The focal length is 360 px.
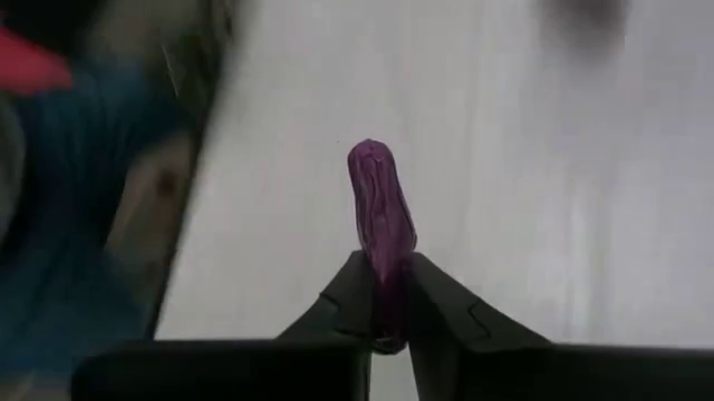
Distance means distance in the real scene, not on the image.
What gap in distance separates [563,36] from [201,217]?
210mm

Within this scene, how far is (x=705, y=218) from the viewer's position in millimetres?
139

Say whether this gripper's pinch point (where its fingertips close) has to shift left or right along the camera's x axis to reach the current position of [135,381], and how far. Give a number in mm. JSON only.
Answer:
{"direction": "left", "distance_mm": 32}

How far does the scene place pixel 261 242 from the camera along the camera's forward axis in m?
0.189

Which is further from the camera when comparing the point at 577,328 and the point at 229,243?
the point at 229,243

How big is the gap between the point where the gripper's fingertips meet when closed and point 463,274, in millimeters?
62

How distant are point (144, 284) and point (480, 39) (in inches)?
8.44

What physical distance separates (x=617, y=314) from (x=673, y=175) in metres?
0.062

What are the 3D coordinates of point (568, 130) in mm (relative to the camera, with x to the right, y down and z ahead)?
(95, -32, 162)

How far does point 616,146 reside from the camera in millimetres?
155

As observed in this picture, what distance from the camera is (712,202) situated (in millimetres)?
140

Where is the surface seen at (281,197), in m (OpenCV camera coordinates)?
(-0.041, -0.002, 0.193)

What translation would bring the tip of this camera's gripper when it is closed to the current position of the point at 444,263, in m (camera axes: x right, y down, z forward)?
(0.028, 0.009, 0.053)

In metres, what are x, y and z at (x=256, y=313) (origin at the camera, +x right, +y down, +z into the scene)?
(-0.051, 0.056, 0.179)

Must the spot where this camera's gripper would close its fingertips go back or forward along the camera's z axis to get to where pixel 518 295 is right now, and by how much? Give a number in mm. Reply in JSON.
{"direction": "forward", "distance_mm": 41}

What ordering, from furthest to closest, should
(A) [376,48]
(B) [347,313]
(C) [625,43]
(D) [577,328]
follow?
(A) [376,48]
(C) [625,43]
(D) [577,328]
(B) [347,313]

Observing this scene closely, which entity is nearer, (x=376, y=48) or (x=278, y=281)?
(x=278, y=281)

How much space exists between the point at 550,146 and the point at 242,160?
0.522 feet

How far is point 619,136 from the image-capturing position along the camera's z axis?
0.156 meters

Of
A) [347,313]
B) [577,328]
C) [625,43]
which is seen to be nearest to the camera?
[347,313]

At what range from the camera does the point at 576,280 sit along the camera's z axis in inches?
5.74

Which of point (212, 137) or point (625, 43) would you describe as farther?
point (212, 137)

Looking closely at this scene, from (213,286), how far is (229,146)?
0.261ft

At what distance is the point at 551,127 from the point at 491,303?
85 mm

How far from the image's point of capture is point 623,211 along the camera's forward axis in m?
0.148

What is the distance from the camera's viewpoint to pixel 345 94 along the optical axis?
20.0cm

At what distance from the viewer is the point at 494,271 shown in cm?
15.5
